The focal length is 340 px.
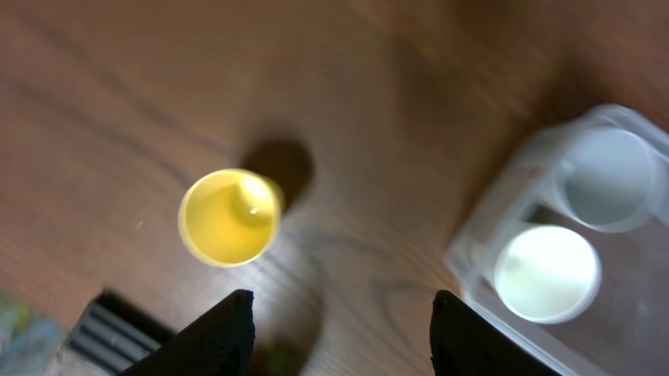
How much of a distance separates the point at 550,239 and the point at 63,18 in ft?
1.603

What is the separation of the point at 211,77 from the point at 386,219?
0.739ft

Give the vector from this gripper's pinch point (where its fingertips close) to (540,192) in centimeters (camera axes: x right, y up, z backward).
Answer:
(15.4, 3.2, -15.8)

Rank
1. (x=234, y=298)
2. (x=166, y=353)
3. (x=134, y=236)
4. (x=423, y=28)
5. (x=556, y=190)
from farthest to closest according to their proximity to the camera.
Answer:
(x=134, y=236), (x=423, y=28), (x=556, y=190), (x=234, y=298), (x=166, y=353)

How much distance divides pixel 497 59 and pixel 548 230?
0.574 ft

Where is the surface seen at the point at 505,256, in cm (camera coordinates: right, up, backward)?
(13.2, -5.2, -26.4)

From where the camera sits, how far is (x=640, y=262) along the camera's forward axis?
34.5 cm

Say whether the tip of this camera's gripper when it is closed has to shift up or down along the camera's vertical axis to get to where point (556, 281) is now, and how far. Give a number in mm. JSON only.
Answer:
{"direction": "down", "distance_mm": 39}

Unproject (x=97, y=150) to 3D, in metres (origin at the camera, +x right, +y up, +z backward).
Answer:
(-0.244, 0.040, -0.344)

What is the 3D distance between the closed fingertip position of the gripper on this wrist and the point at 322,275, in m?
0.264

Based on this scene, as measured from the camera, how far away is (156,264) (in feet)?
1.161

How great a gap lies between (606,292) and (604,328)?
0.039 meters

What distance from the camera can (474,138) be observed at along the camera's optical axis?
1.110ft

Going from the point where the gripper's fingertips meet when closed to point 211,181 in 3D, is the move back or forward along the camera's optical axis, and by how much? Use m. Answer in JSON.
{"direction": "forward", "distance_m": 0.191}

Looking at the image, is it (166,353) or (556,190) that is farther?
(556,190)

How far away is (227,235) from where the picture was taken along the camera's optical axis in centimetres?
31.1

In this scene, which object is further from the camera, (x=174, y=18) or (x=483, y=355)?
(x=174, y=18)

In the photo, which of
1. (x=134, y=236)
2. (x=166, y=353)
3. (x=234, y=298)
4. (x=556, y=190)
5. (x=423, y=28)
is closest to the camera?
(x=166, y=353)

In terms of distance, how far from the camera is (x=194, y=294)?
356 mm

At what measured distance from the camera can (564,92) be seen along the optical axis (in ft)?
1.091

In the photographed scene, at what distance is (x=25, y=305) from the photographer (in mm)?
360

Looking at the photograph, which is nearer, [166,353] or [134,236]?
[166,353]

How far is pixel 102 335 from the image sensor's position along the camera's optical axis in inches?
13.88

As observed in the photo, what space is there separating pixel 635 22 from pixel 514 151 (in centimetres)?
16.6

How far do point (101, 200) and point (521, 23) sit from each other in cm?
45.7

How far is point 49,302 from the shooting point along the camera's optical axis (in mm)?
359

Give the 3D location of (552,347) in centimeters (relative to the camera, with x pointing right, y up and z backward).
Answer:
(22.8, -16.7, -35.6)
